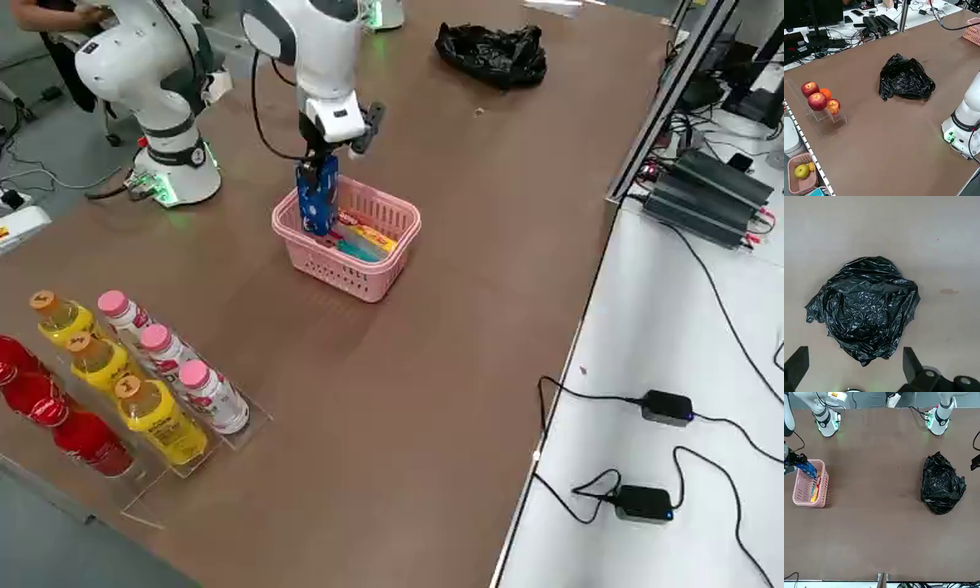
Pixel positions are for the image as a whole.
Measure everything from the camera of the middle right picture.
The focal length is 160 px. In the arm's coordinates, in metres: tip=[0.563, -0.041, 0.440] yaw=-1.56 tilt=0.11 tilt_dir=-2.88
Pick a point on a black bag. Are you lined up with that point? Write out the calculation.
Black bag: at (864, 307)
Going straight down, the gripper lands at: (861, 289)
Gap right in the image ≈ 0.011 m
Gap up in the image ≈ -0.093 m
Image right, in the arm's axes = (cos(yaw), sin(yaw)) = (cos(-1.56), sin(-1.56)) = (0.011, -1.000)
Image up, in the arm's axes = (-sin(yaw), cos(yaw)) = (1.000, 0.011)
Move = gap right × image right + gap up × image up = 0.011 × (0.011, -1.000) + (-0.093) × (1.000, 0.011) = (-0.093, -0.012) m
New position = tip + move = (0.563, -0.041) + (-0.093, -0.012) = (0.470, -0.053) m
Length of the move = √((-0.093)² + (-0.012)²) = 0.094 m
Lined up (within 0.02 m)? 0.094 ≥ 0.02, so no
